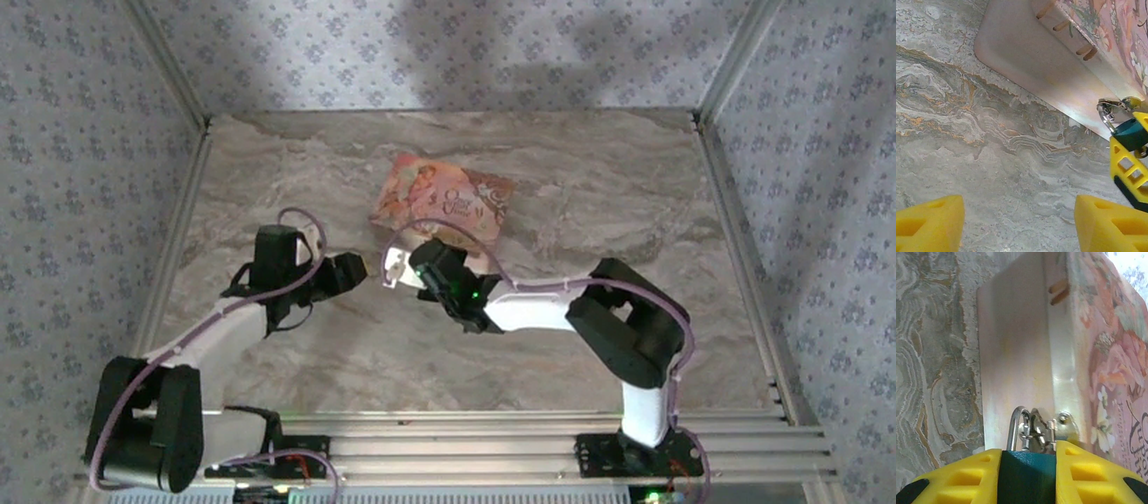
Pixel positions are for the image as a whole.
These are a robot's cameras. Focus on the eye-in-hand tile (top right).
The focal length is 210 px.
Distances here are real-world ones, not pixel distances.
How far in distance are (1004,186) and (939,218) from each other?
11.4 centimetres

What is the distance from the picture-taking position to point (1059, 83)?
0.181 m

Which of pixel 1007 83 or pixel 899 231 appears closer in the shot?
pixel 899 231

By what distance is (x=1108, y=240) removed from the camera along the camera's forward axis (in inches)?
2.43

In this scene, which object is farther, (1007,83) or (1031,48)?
(1007,83)

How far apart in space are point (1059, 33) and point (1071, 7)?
0.049 feet

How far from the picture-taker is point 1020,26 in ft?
0.422

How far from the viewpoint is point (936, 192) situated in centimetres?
14.4

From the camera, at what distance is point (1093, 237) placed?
7.3 cm

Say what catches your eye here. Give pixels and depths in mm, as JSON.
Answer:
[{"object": "counter", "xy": [922, 105], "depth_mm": 145}]

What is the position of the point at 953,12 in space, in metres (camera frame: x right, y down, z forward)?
(-0.055, -0.092, 0.169)

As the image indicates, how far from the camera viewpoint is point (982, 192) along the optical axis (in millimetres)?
166

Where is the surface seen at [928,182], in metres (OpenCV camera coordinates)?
(-0.064, 0.039, 0.142)

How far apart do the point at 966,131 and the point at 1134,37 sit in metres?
0.161

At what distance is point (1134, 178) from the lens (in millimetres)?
165

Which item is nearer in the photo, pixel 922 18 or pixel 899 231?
pixel 899 231

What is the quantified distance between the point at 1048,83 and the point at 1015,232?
13.2 cm

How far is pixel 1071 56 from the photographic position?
14.4 centimetres
